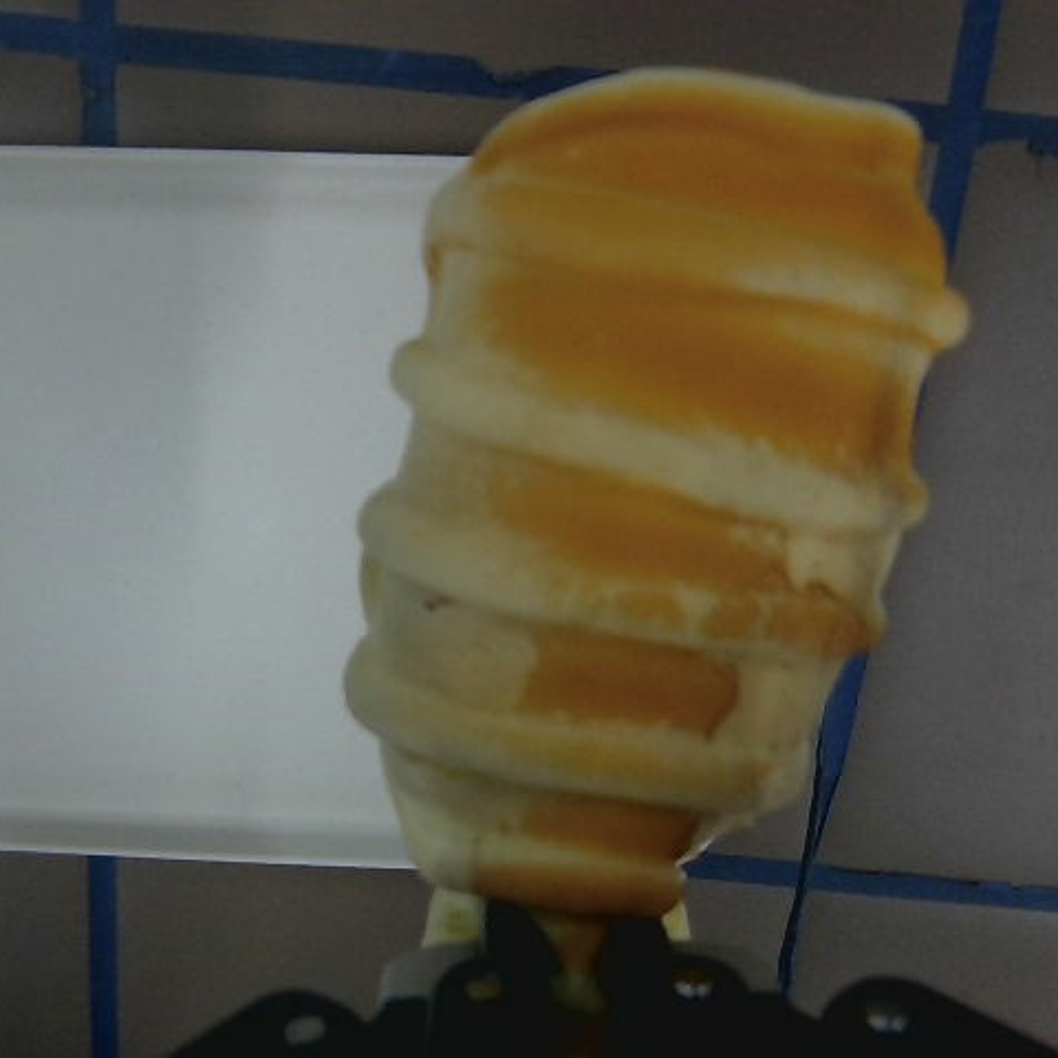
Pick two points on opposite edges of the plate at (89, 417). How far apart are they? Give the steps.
Actual size: about 22.3 cm
Edge pixels: (94, 851), (114, 150)
Apparent size = sqrt((114 - 94)^2 + (851 - 150)^2) = 701 px
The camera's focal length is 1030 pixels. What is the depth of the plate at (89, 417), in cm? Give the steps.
Depth = focal length * actual size / apparent size = 1030 * 22.3 / 701 = 32.8 cm
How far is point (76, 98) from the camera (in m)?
0.283
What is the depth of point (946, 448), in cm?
30.3
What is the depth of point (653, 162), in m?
0.109
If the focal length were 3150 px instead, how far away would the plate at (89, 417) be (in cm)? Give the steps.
Depth = focal length * actual size / apparent size = 3150 * 22.3 / 701 = 100.2 cm
